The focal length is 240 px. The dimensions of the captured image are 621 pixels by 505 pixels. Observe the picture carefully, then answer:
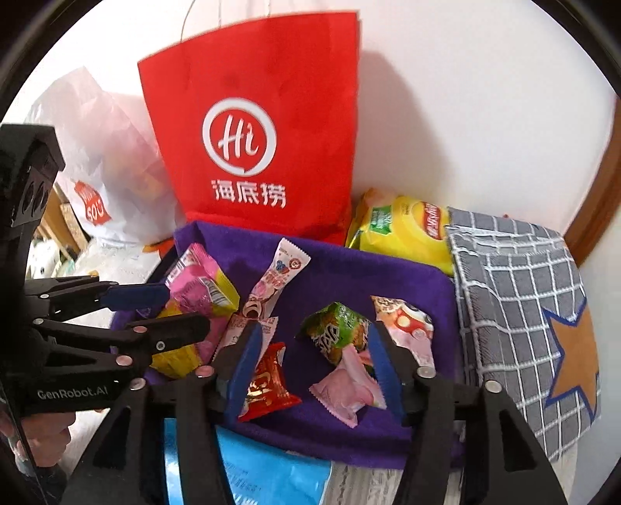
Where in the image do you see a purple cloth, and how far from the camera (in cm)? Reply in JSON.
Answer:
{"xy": [349, 267], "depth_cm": 26.7}

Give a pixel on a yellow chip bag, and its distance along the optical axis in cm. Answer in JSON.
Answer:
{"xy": [403, 230], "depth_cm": 27.5}

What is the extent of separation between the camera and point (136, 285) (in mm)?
140

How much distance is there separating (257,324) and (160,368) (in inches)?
4.64

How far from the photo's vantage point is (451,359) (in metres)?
0.17

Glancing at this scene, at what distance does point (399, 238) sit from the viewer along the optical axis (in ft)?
0.89

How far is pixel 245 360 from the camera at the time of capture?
3.36 inches

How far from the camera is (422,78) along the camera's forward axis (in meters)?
0.20

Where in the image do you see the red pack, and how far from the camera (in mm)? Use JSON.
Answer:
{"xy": [267, 384], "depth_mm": 174}

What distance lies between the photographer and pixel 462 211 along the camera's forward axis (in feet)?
0.90

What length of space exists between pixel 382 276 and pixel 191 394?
23.3 centimetres

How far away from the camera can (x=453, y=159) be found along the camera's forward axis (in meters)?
0.27

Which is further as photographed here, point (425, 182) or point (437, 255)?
point (425, 182)

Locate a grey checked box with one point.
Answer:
[520,303]

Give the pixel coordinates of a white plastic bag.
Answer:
(105, 171)

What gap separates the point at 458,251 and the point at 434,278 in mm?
41

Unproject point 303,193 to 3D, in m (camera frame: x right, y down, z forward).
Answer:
(-0.012, -0.071, 0.232)

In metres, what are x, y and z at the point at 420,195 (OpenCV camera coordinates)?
(0.157, -0.104, 0.322)

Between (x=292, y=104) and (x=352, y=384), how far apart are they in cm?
22.0

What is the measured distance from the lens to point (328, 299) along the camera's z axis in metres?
0.26

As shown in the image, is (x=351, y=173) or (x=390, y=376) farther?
(x=351, y=173)

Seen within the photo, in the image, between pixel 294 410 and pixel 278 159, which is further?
pixel 278 159

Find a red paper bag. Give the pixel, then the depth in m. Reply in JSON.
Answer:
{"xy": [257, 144], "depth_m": 0.201}
